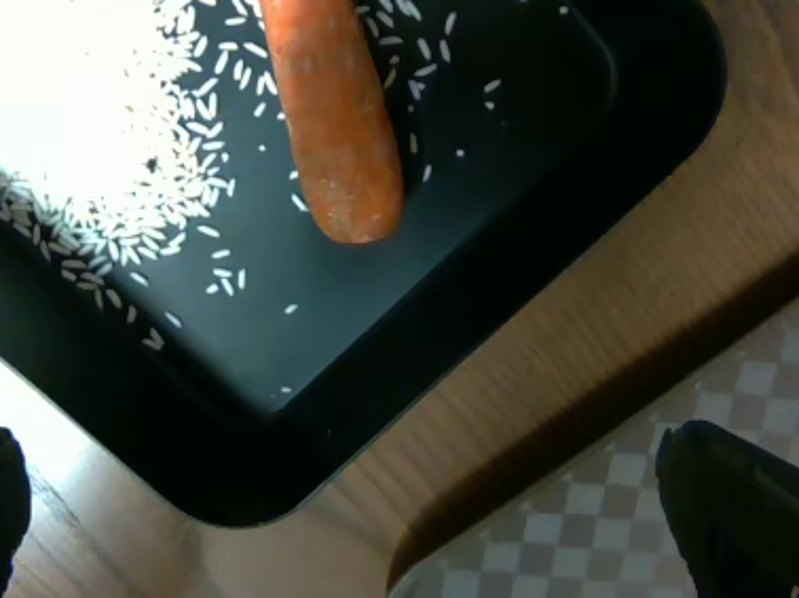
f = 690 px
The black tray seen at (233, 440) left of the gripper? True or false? True
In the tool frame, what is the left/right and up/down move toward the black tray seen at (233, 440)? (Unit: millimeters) Left: 33 millimeters, down: 88 millimeters
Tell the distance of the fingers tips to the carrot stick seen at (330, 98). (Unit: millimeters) 107 millimeters
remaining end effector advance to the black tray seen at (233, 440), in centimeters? 9.5 centimeters
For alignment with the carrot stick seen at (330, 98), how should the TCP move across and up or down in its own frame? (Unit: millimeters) Left: 2 millimeters, up: 21 millimeters
